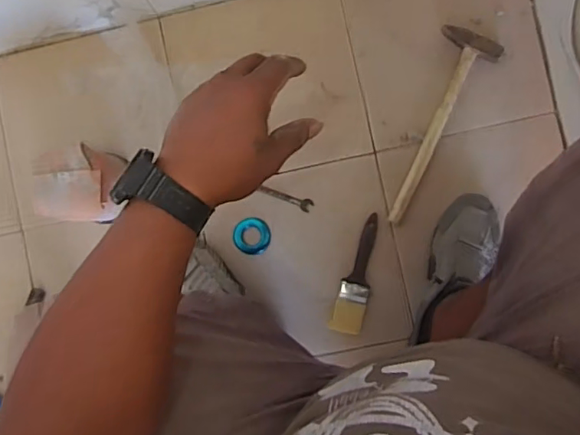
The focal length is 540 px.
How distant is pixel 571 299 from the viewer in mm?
485

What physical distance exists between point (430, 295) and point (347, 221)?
17.9cm

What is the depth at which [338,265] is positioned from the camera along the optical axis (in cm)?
87.4

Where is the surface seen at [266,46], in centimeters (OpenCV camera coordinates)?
(-4.0, -28.9, 91.2)

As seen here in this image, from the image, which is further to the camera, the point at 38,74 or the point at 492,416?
the point at 38,74

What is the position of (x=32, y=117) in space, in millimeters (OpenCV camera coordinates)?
(-436, -169, 916)

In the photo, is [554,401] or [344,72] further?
[344,72]

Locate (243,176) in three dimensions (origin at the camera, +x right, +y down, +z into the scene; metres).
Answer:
(-0.034, -0.030, 0.397)

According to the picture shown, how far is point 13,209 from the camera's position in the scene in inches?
36.19

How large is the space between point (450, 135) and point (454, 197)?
100 mm

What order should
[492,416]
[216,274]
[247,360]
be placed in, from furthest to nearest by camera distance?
[216,274], [247,360], [492,416]

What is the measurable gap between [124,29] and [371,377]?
680 mm

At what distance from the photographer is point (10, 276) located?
3.085 ft

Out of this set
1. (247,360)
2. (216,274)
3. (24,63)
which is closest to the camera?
(247,360)

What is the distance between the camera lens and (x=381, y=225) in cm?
86.6

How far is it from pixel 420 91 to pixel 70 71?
0.586 metres

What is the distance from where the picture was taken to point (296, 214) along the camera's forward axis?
876mm

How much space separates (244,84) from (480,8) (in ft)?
2.081

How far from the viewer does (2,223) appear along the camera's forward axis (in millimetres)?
919

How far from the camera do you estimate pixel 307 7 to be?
2.950 feet

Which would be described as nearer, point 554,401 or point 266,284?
point 554,401

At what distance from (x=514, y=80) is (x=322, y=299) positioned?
0.461 m

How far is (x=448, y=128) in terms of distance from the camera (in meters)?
0.861
